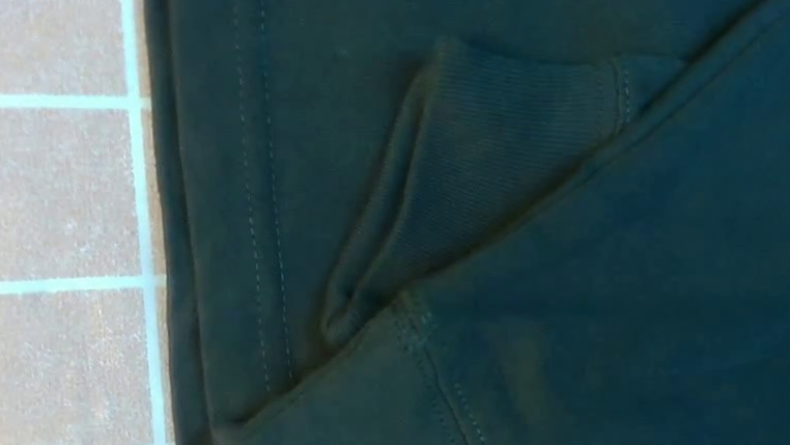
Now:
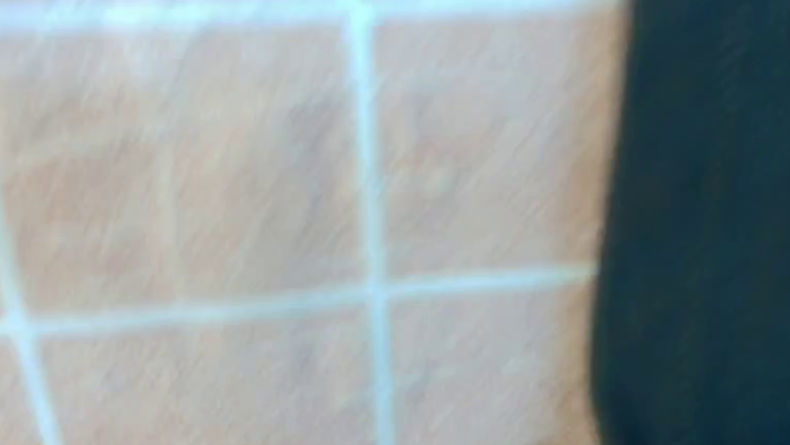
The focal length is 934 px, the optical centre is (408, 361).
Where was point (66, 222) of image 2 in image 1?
out of view
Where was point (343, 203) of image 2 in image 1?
out of view
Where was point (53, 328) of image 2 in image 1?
out of view
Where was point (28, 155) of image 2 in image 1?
out of view
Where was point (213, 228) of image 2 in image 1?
out of view
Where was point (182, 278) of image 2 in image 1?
out of view
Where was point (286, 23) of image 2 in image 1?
out of view
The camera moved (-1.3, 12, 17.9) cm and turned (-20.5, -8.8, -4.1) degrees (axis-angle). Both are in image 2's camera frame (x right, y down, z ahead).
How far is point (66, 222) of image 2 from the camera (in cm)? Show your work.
Match in image 1: out of view, so can't triangulate
Depth ≈ 12.4 cm
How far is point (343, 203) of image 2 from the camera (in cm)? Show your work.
Match in image 1: out of view, so can't triangulate
Depth ≈ 12.9 cm
